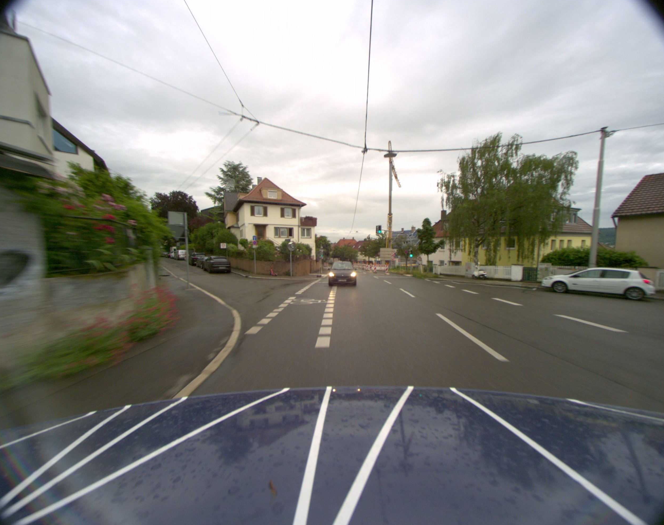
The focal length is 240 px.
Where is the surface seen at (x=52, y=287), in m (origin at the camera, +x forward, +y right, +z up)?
(3.63, -4.28, -0.39)

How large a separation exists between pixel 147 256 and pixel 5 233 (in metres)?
4.37

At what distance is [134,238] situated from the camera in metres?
7.03

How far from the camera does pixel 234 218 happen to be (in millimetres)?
39890

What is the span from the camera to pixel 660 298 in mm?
12161

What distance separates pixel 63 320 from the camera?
3.64m

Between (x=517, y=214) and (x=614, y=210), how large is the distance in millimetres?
5503

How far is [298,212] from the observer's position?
114ft

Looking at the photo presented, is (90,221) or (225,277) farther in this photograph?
(225,277)

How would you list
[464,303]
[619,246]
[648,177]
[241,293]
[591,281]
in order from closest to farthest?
[464,303] < [241,293] < [591,281] < [619,246] < [648,177]

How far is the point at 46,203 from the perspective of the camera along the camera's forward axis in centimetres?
337

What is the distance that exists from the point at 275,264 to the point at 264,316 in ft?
51.8

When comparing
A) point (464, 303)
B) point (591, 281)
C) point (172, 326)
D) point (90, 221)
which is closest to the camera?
point (90, 221)

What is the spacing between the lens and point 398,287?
13.6 m

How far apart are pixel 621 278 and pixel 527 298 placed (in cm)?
626

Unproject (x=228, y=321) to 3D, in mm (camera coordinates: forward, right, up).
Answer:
(6465, -2807, -1597)

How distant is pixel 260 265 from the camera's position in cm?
2259

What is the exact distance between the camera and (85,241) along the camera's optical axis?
434 centimetres

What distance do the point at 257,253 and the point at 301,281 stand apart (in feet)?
21.0

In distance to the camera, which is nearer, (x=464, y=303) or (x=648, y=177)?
(x=464, y=303)

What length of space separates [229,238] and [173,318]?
2600 cm

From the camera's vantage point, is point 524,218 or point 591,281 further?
point 524,218

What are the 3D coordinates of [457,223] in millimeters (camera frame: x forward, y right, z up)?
(21420, 11065, 3454)
